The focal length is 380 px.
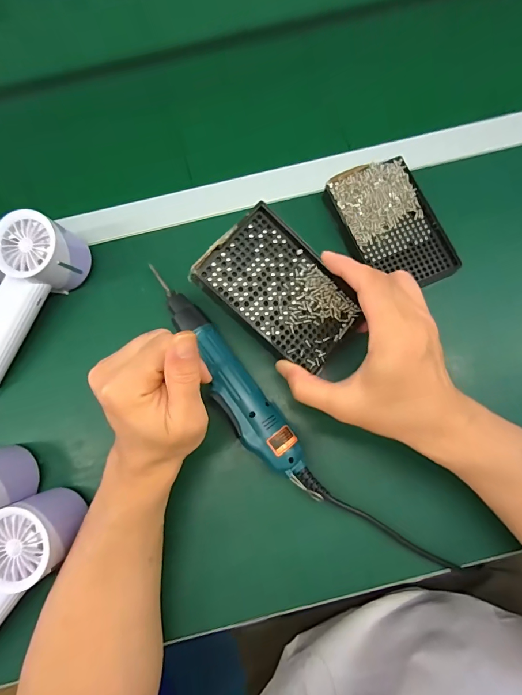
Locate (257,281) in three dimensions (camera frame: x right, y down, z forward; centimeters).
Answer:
(-0.3, -5.6, 31.9)

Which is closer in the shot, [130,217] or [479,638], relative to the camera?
[479,638]

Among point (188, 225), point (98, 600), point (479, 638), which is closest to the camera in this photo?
point (98, 600)

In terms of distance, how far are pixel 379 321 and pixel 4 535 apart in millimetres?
333

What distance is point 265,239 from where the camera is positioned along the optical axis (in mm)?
325

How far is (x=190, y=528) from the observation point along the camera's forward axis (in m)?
0.341

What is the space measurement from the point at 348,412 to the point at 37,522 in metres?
0.259

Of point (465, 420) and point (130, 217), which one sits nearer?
point (465, 420)

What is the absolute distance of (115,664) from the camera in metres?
0.263

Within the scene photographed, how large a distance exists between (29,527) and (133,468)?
11.3cm

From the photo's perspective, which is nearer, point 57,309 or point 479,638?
point 479,638

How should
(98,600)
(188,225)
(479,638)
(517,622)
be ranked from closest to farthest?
(98,600) < (479,638) < (517,622) < (188,225)

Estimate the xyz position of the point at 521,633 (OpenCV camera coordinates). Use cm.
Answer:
(21.6, 23.8, 31.2)

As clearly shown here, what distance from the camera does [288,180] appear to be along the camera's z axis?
0.479m

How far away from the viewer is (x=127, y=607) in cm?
26.9

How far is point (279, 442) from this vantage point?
12.83 inches

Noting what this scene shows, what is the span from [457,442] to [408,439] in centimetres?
3.3

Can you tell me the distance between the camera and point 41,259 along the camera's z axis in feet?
1.128

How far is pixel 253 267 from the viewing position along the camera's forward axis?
1.046ft

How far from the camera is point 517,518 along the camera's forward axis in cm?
29.1

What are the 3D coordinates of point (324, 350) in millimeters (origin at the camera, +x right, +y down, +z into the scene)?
(56, 2, 329)

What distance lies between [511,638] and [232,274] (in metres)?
0.372

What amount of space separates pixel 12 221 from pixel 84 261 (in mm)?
69
